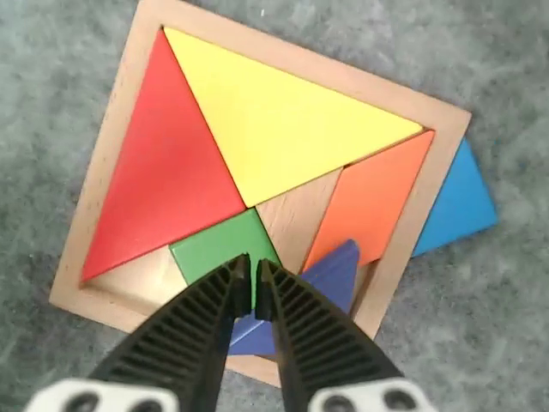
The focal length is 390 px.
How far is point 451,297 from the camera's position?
0.503ft

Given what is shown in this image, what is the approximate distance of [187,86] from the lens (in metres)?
0.137

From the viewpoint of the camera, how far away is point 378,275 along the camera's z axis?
0.144 meters

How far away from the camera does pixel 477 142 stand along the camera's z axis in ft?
0.475

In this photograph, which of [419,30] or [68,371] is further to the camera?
[68,371]

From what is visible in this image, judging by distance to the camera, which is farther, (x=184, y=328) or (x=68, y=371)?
(x=68, y=371)

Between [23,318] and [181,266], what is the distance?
73mm

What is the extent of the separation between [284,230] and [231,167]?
0.030m

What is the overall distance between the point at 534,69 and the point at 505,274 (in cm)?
7.6

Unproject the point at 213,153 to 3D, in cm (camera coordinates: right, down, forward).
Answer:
(-2.0, -1.7, 14.0)

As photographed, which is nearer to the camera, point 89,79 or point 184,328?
point 184,328

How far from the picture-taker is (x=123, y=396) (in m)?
0.072

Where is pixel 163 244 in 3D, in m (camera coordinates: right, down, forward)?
(-0.039, 0.016, 0.144)

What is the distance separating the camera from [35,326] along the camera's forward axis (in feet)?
0.527

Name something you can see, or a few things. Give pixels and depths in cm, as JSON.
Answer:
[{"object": "yellow triangle", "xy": [274, 130], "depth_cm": 13.8}, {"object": "dark blue triangle", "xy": [334, 275], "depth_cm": 13.6}, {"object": "red triangle", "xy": [163, 179], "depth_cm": 14.2}, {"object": "green square", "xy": [219, 250], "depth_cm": 14.5}, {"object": "light blue triangle", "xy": [455, 207], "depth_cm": 14.0}, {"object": "orange parallelogram", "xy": [377, 201], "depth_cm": 14.0}]

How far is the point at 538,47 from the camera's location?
13.9cm

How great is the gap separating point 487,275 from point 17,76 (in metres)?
0.199

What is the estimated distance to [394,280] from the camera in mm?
144
